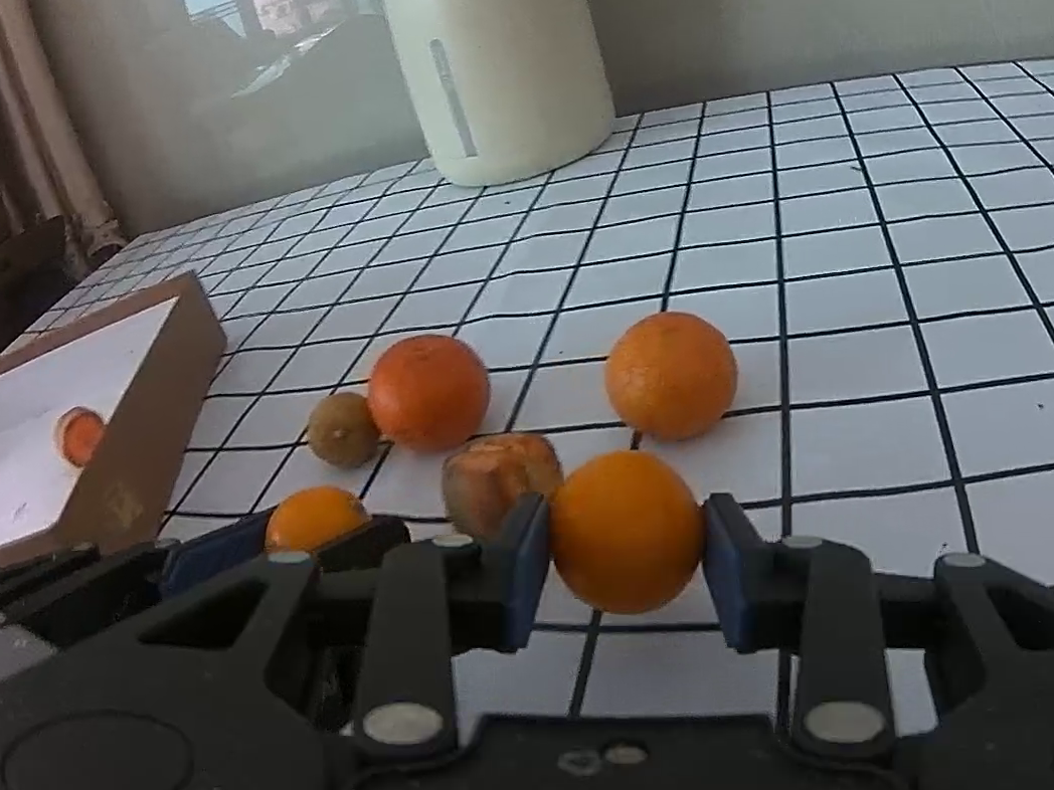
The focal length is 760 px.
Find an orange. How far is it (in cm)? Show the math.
Position in the image: (625, 523)
Endpoints: (559, 571), (692, 495)
Span in pixels = sqrt((692 - 559)**2 + (571 - 495)**2) = 153 px
Real span ~ 2.7 cm
Depth = focal length * real span / span in pixels = 760 * 2.7 / 153 = 13.4 cm
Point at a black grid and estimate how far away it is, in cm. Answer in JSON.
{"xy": [1010, 301], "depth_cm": 24.7}
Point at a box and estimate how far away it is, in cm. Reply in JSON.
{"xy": [4, 491], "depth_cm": 29.7}
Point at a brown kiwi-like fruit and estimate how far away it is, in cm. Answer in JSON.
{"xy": [340, 432], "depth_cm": 24.7}
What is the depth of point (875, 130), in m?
0.41
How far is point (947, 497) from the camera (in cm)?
18.3
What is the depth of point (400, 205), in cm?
50.5
